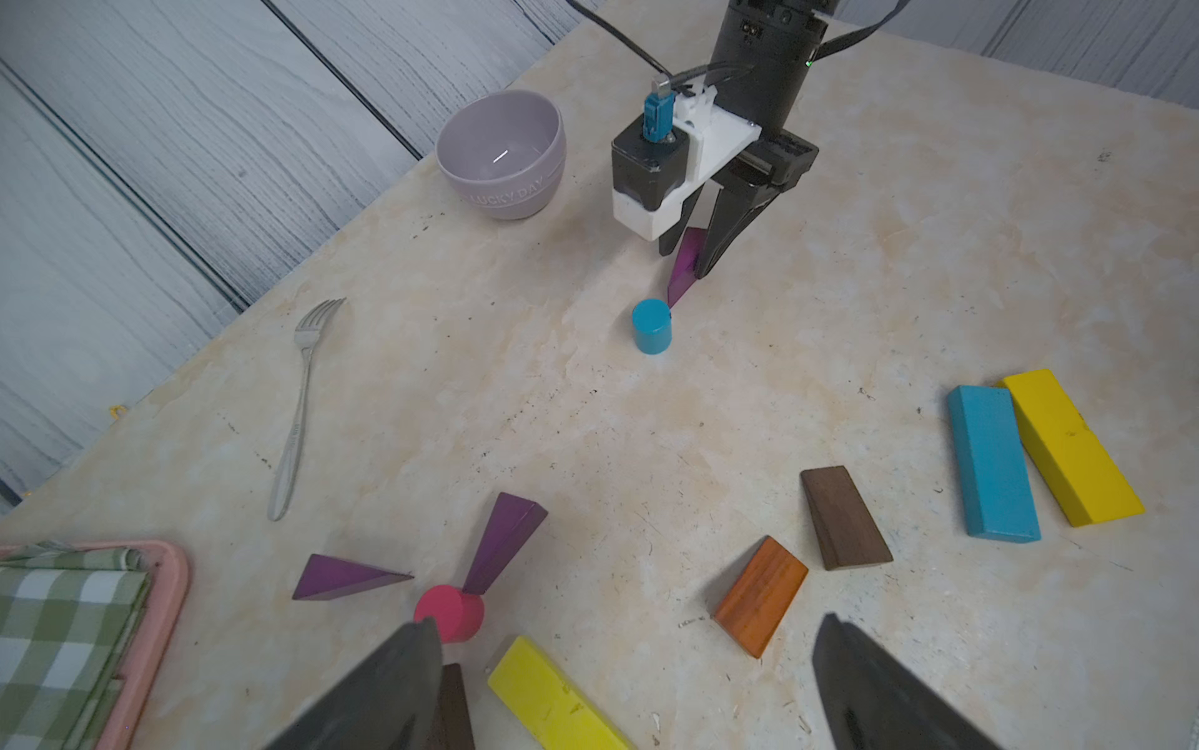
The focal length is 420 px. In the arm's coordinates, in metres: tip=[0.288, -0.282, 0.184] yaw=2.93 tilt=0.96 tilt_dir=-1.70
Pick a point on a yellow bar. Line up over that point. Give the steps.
Yellow bar: pixel (551, 701)
Spot straight below the gripper: (647, 635)
Offset right in the image ≈ -0.053 m
Offset up in the image ≈ -0.030 m
Image right, in the arm's axes = (cos(yaw), sin(yaw)) = (cos(2.93), sin(2.93)) = (-0.978, 0.210)
Image up, in the arm's axes = (-sin(yaw), cos(yaw)) = (-0.210, -0.978)
Move = offset right × image right + offset up × image up = -0.053 × (-0.978, 0.210) + (-0.030) × (-0.210, -0.978) = (0.058, 0.018) m
Goal = tip + move = (0.288, -0.282) + (0.058, 0.018) = (0.346, -0.264) m
Distance to move = √(0.058² + 0.018²) = 0.061 m
Already lined up (within 0.02 m)? 0.061 ≥ 0.02, so no
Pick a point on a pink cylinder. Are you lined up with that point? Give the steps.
Pink cylinder: pixel (451, 610)
Spot straight below the gripper: (647, 635)
Offset right in the image ≈ -0.110 m
Offset up in the image ≈ 0.011 m
Image right, in the arm's axes = (cos(yaw), sin(yaw)) = (cos(2.93), sin(2.93)) = (-0.978, 0.210)
Image up, in the arm's axes = (-sin(yaw), cos(yaw)) = (-0.210, -0.978)
Move = offset right × image right + offset up × image up = -0.110 × (-0.978, 0.210) + 0.011 × (-0.210, -0.978) = (0.105, -0.034) m
Goal = tip + move = (0.288, -0.282) + (0.105, -0.034) = (0.393, -0.316) m
Distance to move = √(0.105² + (-0.034)²) = 0.110 m
Lined up (within 0.02 m)? 0.110 ≥ 0.02, so no
